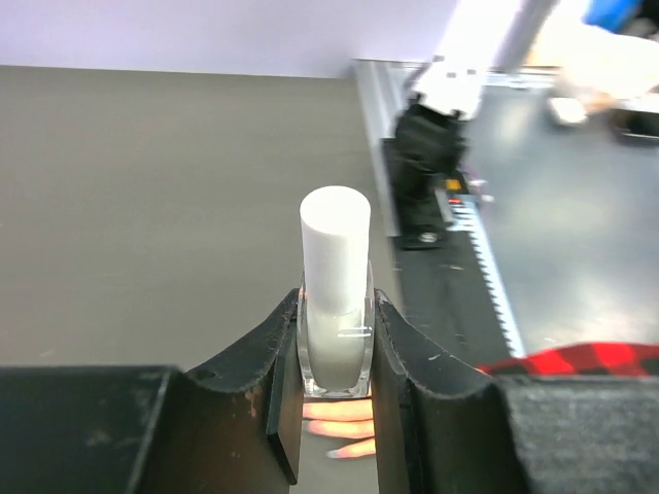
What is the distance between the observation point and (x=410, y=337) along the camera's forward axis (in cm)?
10.1

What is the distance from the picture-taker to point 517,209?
1.872ft

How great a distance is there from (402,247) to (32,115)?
1.836 feet

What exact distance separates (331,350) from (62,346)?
412 millimetres

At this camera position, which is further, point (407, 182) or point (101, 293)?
point (407, 182)

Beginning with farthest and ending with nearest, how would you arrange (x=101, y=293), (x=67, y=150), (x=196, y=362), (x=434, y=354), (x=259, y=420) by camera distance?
(x=67, y=150)
(x=101, y=293)
(x=196, y=362)
(x=434, y=354)
(x=259, y=420)

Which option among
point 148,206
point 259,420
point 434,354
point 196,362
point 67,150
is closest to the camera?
point 259,420

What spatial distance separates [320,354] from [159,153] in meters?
0.539

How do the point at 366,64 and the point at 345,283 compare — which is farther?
the point at 366,64

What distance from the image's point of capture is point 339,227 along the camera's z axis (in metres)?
0.083

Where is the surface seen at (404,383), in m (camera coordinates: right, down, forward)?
(0.012, 0.024, 0.070)

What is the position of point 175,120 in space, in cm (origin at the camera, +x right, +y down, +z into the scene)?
(-23.9, -19.0, 60.1)

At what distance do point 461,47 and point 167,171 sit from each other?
39.5cm

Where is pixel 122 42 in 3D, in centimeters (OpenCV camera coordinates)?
(-34.3, -33.0, 64.1)

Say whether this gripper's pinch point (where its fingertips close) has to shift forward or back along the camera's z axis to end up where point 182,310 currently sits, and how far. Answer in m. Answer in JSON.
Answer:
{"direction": "forward", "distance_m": 0.289}

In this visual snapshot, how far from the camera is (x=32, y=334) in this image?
40.5 centimetres

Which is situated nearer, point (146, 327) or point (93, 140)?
point (146, 327)

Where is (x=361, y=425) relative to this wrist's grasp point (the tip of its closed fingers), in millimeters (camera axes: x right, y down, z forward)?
(25, 148, 227)

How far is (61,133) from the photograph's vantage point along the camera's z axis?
56.2cm

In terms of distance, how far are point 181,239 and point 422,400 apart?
0.480 meters

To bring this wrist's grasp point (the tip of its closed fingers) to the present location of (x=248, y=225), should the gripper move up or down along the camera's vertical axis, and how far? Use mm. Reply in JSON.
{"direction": "up", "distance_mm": 47}

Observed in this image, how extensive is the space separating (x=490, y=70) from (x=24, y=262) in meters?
0.800

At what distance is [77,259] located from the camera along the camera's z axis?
17.97 inches

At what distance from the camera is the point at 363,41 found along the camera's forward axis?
699 millimetres

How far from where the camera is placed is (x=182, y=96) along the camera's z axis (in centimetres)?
63.5

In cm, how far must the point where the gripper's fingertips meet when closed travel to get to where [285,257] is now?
34.5

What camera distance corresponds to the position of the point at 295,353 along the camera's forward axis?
4.09 inches
